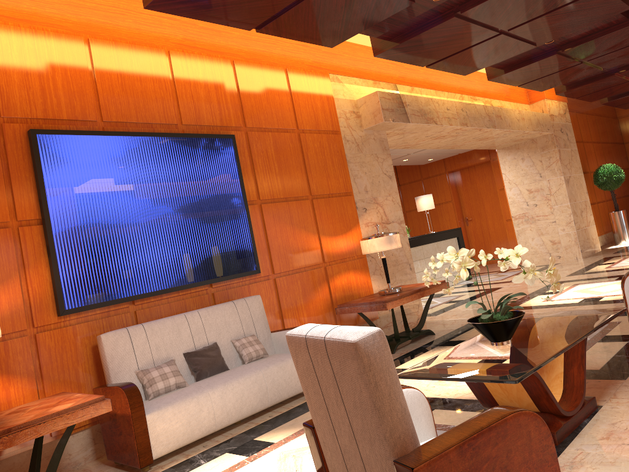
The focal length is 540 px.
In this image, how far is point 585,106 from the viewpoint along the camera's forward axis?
14.8 meters

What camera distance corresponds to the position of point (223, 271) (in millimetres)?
5219

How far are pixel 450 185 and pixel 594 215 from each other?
362 centimetres

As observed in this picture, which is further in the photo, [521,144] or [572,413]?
[521,144]

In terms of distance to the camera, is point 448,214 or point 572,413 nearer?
point 572,413

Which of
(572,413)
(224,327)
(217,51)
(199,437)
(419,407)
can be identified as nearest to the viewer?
(419,407)

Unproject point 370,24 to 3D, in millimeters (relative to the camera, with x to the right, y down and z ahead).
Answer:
(539, -1833, 5273)

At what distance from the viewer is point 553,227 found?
11803mm

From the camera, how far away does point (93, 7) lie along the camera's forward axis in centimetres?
486

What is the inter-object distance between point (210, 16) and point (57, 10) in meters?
1.35

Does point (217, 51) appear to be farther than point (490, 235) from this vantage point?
No

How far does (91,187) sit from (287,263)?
2229 millimetres

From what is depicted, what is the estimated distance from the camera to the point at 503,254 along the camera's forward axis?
3243 mm

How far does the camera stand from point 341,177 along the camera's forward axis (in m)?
6.81

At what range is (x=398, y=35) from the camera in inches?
235

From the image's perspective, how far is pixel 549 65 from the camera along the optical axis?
8.13 metres

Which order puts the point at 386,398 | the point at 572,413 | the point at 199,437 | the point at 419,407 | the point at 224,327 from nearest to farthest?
the point at 386,398 < the point at 419,407 < the point at 572,413 < the point at 199,437 < the point at 224,327

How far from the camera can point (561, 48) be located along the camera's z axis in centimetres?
756

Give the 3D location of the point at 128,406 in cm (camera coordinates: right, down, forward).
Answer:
(-124, 129, 364)

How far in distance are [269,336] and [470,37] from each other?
4006mm

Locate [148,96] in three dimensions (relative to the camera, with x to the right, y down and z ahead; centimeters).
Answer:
(-154, -109, 505)

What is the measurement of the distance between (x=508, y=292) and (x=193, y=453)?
20.5 feet

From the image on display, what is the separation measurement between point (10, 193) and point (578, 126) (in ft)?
44.6
